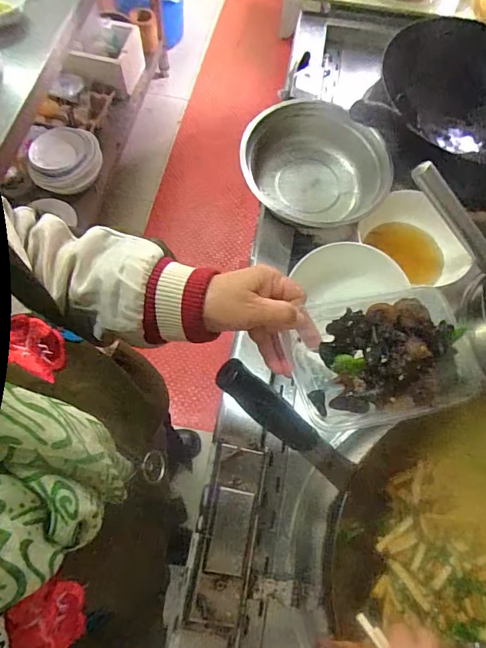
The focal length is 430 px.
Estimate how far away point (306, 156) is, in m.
0.714
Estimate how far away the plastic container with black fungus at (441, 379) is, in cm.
39.3
